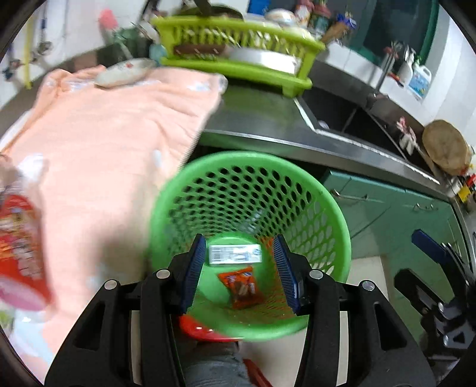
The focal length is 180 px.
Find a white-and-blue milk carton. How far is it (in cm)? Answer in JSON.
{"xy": [235, 254], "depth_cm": 37.6}
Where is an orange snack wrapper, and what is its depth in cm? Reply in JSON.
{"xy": [242, 287], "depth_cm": 36.2}
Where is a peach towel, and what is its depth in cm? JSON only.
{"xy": [113, 143], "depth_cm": 20.9}
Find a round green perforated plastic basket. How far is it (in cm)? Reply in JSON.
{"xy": [327, 214], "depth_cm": 26.9}
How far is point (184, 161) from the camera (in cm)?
27.0
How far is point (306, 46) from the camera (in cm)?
30.7
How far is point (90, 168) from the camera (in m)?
0.177
